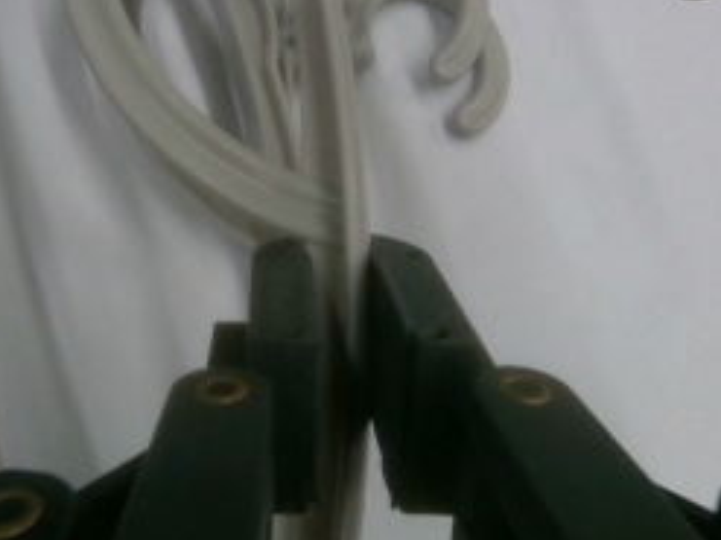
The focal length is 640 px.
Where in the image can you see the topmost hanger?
[331, 141]

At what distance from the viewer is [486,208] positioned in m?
0.212

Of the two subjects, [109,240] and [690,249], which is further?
[690,249]

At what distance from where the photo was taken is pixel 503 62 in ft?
0.730

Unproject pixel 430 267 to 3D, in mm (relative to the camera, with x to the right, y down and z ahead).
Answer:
(10, 0, 97)

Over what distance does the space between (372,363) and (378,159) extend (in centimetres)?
11.4

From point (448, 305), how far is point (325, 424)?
27mm

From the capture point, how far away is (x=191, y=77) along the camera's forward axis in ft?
0.589

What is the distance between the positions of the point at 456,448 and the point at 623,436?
0.155m

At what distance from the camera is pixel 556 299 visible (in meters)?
0.215

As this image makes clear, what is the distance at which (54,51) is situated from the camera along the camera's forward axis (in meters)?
0.165

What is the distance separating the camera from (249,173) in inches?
4.79

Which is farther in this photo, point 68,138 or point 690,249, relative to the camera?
point 690,249

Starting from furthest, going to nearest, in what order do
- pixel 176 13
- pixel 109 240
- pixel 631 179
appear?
1. pixel 631 179
2. pixel 176 13
3. pixel 109 240

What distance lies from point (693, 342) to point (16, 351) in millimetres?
216

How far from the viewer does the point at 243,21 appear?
183 millimetres

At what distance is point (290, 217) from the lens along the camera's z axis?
0.381ft

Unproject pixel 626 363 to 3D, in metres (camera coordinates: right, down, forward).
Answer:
(0.085, 0.030, 0.221)
